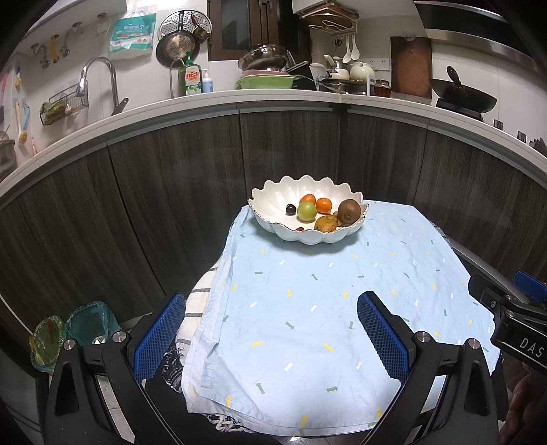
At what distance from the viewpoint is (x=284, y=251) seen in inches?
17.00

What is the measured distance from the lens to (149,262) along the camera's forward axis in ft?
2.058

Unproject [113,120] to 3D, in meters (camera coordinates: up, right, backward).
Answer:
(0.283, -0.396, -0.359)

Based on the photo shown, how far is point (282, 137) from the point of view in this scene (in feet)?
2.195

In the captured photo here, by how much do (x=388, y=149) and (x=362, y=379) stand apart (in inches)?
27.42

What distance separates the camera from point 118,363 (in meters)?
0.049

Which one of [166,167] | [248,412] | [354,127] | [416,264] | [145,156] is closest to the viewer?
[248,412]

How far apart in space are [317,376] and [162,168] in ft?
1.963

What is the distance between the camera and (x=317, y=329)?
281 mm

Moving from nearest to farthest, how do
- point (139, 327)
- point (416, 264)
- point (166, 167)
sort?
point (139, 327) < point (416, 264) < point (166, 167)

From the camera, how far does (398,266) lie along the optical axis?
37.2 cm

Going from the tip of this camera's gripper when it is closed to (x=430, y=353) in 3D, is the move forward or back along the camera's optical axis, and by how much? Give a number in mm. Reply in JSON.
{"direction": "back", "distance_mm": 79}

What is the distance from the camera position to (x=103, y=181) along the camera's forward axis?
1.422 feet

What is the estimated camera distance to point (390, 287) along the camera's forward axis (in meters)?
0.333

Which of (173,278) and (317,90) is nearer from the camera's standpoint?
(173,278)

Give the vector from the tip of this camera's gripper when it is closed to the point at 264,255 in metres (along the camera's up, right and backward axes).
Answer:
(-0.011, -0.012, -0.291)

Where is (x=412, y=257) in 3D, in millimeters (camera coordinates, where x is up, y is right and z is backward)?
(-54, 312, -387)

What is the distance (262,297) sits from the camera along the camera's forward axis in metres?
0.336

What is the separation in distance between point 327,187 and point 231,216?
1.110 ft

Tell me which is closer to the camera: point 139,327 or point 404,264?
point 139,327

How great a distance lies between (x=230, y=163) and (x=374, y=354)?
2.009 ft

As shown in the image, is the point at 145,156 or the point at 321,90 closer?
the point at 145,156

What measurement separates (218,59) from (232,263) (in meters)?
1.109

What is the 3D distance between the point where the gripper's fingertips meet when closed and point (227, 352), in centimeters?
18.7

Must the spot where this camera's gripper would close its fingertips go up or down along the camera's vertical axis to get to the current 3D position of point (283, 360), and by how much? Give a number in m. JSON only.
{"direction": "down", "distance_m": 0.135}

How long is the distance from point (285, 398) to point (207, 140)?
2.029 ft

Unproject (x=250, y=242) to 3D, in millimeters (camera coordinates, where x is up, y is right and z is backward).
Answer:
(-21, -43, -452)
